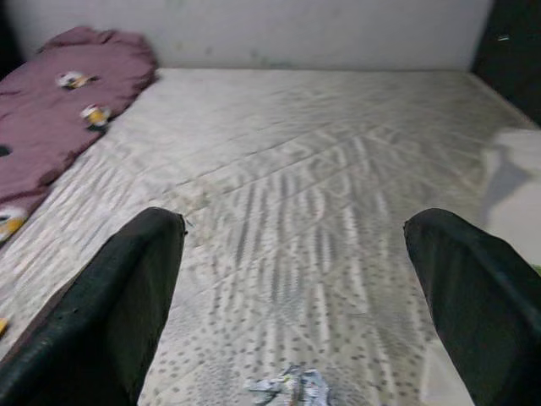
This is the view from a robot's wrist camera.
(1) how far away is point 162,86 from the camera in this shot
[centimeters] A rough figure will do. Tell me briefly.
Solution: Approximately 124 cm.
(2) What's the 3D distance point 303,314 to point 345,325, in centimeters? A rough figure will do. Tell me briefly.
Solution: Best guess: 6 cm.
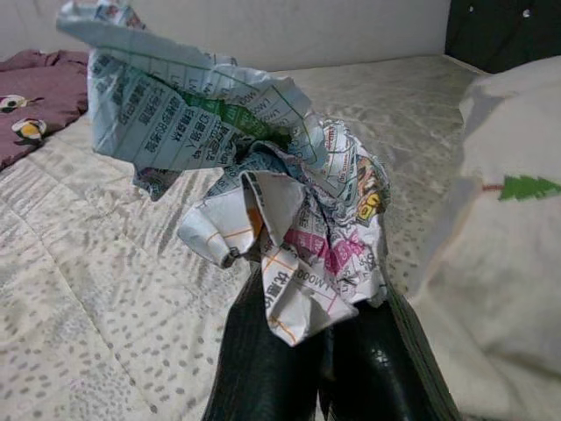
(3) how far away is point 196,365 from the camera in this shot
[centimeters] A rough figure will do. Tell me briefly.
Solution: Approximately 33 cm.
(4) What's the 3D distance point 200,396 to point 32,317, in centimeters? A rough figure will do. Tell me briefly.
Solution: Best guess: 24 cm.
